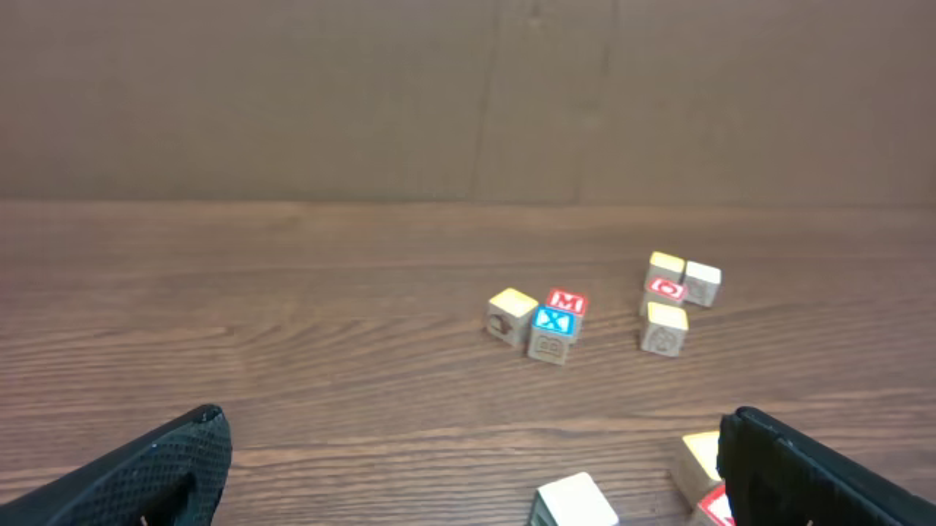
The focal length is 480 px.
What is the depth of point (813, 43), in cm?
62.0
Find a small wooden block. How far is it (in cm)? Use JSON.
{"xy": [571, 504], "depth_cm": 23.5}
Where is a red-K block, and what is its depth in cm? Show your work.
Pixel: (566, 301)
Endpoints: (547, 296), (585, 307)
Apparent size = √((585 - 547)² + (307 - 296)²) = 40 px
Physical size ≈ 3.2 cm
Distance from the camera = focal length · physical size / apparent size = 480 · 3.2 / 40 = 38.4 cm
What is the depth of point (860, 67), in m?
0.65
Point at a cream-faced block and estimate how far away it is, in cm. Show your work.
Pixel: (512, 306)
Endpoints: (498, 338), (521, 292)
Apparent size = √((521 - 498)² + (338 - 292)²) = 51 px
Physical size ≈ 4.2 cm
Distance from the camera = focal length · physical size / apparent size = 480 · 4.2 / 51 = 39.5 cm
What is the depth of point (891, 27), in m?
0.63
